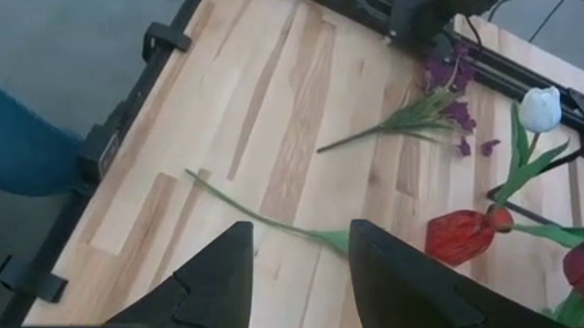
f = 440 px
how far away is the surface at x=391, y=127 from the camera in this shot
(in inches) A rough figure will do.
27
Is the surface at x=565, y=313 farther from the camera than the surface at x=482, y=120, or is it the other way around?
surface at x=482, y=120
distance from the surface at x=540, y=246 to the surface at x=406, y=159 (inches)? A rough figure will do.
10
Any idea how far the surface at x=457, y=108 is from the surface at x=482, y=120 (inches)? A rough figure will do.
3
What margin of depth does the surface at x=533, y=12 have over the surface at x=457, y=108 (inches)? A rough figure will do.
77
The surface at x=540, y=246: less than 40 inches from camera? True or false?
true
